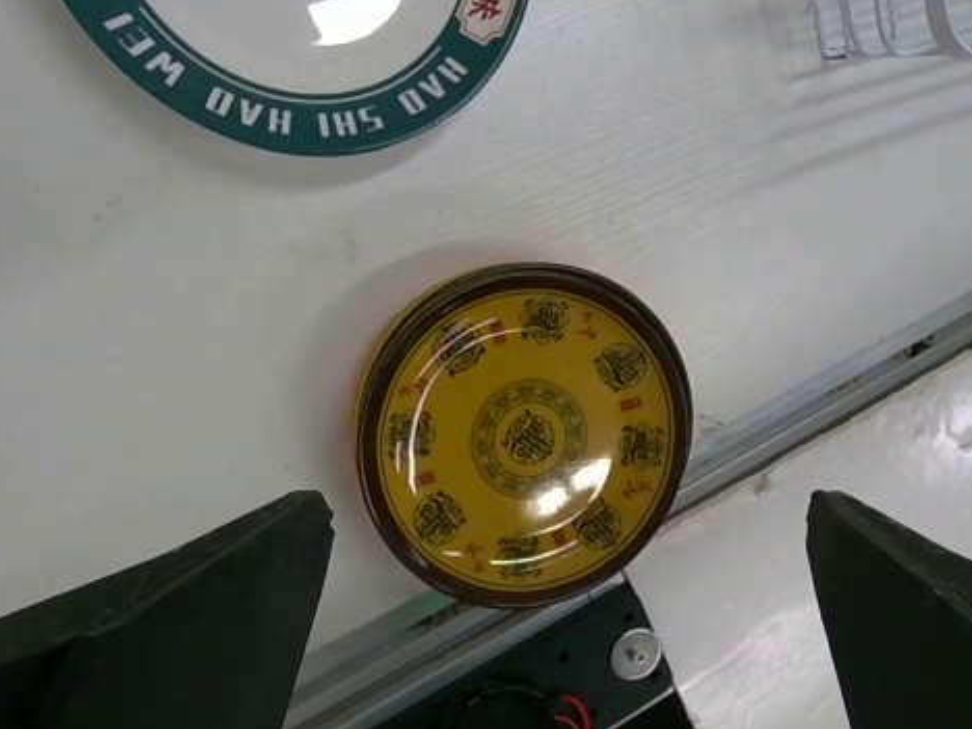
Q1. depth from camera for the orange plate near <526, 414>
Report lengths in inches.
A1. about 14.4in

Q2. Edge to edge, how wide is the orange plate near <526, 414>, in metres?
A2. about 0.153m

